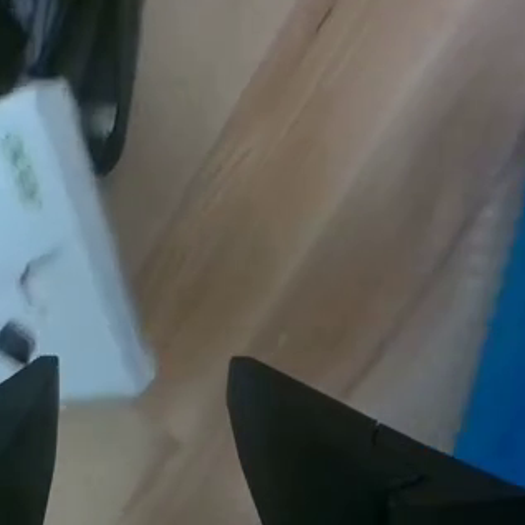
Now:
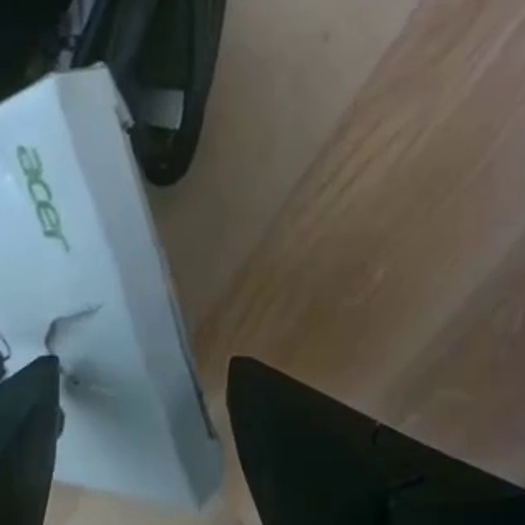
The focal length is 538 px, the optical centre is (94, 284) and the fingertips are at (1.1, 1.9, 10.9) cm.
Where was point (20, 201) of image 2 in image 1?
[4, 175]
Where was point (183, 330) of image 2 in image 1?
[125, 268]
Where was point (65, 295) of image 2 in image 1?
[41, 245]
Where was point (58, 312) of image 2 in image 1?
[32, 255]
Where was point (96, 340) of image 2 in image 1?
[65, 276]
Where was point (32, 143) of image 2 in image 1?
[15, 131]
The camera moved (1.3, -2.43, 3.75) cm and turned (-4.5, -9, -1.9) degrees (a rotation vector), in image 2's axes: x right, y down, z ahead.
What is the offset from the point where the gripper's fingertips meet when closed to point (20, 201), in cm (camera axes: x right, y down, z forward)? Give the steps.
Same point in image 1: (4, 175)
Lens distortion: small
Without the rotation = (4, 175) rotated by (4.5, 9, 1.9) degrees = (93, 130)
Shift in x = 93 - 20 = 73 px
Pixels from centre = 93 - 94 = -1 px
Depth = (focal length * move right - pixels from centre * move ahead) / shift = (538 * 1.3 - (-1) * 3.75) / 73 = (699.4 - (-3.75)) / 73 = 703.15 / 73 = 9.6 cm
Right of the camera = (x - centre x) * depth / focal length = (20 - 94) * 9.6 / 538 = -1.3 cm
Down from the camera = (y - centre y) * depth / focal length = (201 - 284) * 9.6 / 538 = -1.5 cm
From the fingertips = (right, down, depth) - fingertips = (-1.3, -1.5, 9.6) - (1.1, 1.9, 10.9) = (-2.4, -3.4, -1.3) cm
Would the fingertips close on that exact spot? no
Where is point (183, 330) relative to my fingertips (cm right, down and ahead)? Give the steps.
Same point in image 1: (125, 268)
Lens distortion: small
Without the rotation = (125, 268) rotated by (4.5, 9, 1.9) degrees = (213, 227)
Shift in y = 227 - 330 = -103 px
Pixels from centre = 227 - 284 = -57 px
Depth = (focal length * move down - pixels from centre * move ahead) / shift = (538 * (-2.43) - (-57) * 3.75) / (-103) = (-1307.34 - (-213.75)) / (-103) = -1093.59 / (-103) = 10.6 cm
Right of the camera = (x - centre x) * depth / focal length = (183 - 94) * 10.6 / 538 = 1.8 cm
Down from the camera = (y - centre y) * depth / focal length = (330 - 284) * 10.6 / 538 = 0.9 cm
From the fingertips = (right, down, depth) - fingertips = (1.8, 0.9, 10.6) - (1.1, 1.9, 10.9) = (0.7, -1.0, -0.3) cm
Would the fingertips close on that exact spot? yes
